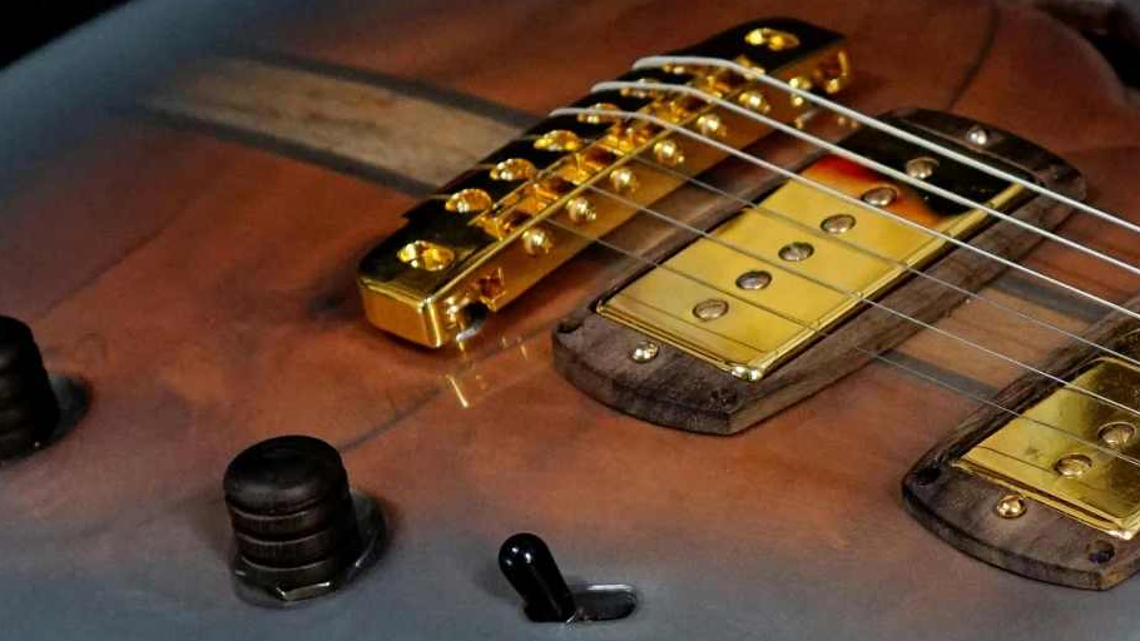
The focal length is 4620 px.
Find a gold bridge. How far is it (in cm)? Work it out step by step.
Position in the image: (590, 175)
Edge pixels: (366, 309), (839, 34)
Apparent size = sqrt((839 - 366)**2 + (309 - 34)**2) = 547 px
Physical size ~ 7.2 cm
Distance from the camera = focal length * physical size / apparent size = 4620 * 7.2 / 547 = 60.8 cm
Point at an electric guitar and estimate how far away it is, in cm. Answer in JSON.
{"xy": [1042, 482], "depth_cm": 55.3}
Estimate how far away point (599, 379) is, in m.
0.58
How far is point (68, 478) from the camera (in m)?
0.58
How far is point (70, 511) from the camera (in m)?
0.57
